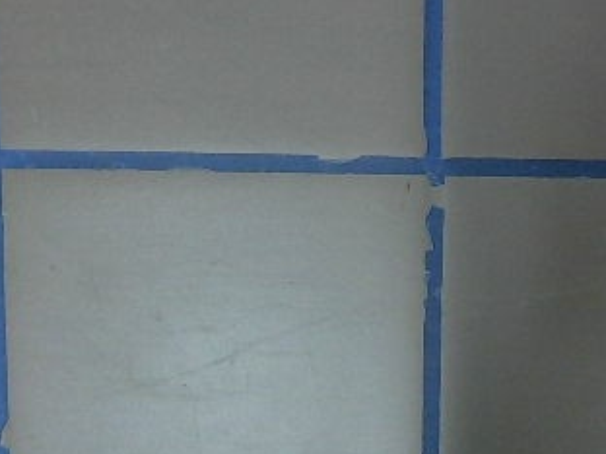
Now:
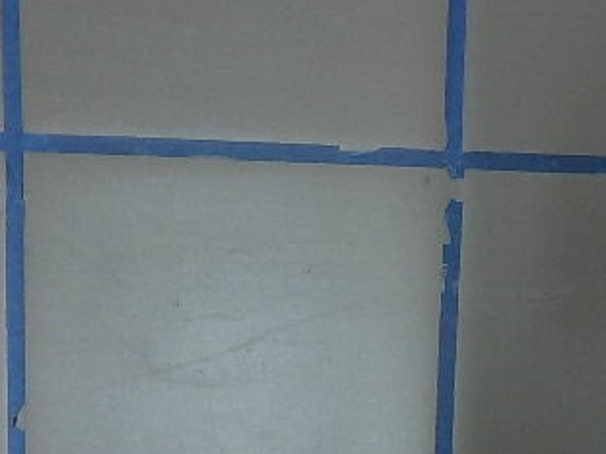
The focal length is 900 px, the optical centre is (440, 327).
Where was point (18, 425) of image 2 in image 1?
[2, 444]
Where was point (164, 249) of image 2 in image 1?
[144, 263]
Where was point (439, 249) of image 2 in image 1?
[422, 256]
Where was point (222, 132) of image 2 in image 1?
[200, 144]
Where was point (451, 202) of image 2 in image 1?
[432, 209]
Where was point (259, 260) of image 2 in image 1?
[240, 272]
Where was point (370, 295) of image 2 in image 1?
[353, 305]
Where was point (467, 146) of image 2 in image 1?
[446, 152]
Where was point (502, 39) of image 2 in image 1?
[479, 45]
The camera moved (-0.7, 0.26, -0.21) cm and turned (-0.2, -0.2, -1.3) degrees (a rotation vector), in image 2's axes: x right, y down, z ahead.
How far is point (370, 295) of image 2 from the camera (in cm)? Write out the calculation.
Match in image 1: (353, 305)
Lens distortion: small
Without the rotation = (353, 305) rotated by (0.2, 0.2, 1.3) degrees = (357, 300)
Shift in x = 357 − 370 = -13 px
Pixels from centre = 357 − 440 = -83 px
Depth = (focal length × move right − pixels from centre × move ahead) ÷ shift = (900 × (-0.7) − (-83) × (-0.21)) ÷ (-13) = (-630 − 17.43) ÷ (-13) = -647.43 ÷ (-13) = 49.8 cm
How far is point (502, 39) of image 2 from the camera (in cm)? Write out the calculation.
Match in image 1: (479, 45)
Lens distortion: small
Without the rotation = (479, 45) rotated by (0.2, 0.2, 1.3) degrees = (489, 42)
Shift in x = 489 − 502 = -13 px
Pixels from centre = 489 − 440 = 49 px
Depth = (focal length × move right − pixels from centre × move ahead) ÷ shift = (900 × (-0.7) − 49 × (-0.21)) ÷ (-13) = (-630 − (-10.29)) ÷ (-13) = -619.71 ÷ (-13) = 47.7 cm
